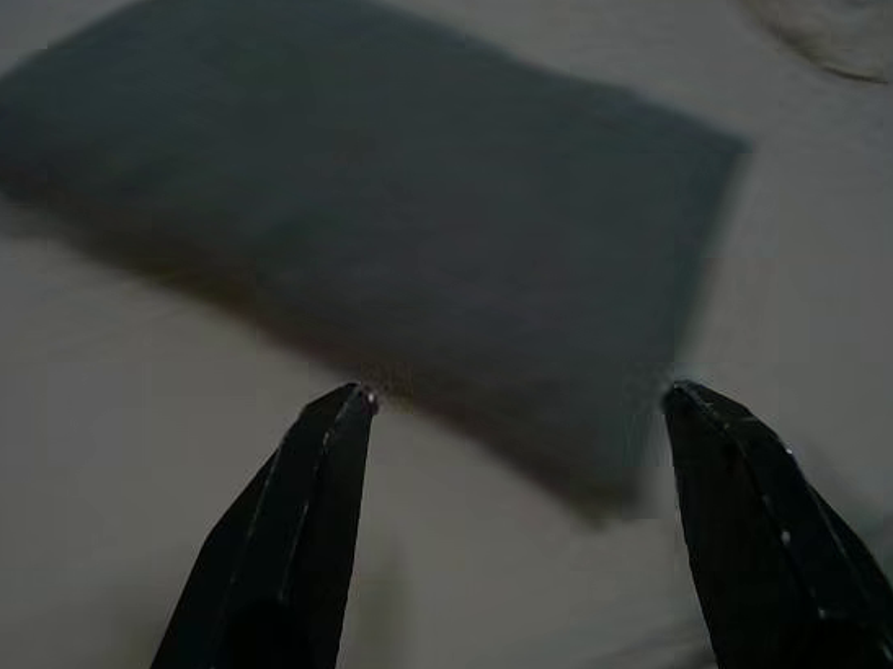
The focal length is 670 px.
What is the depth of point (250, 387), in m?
0.366
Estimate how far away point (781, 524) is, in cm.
7.5
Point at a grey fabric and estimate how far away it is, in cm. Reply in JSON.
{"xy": [477, 225], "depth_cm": 30.9}
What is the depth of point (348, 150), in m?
0.320
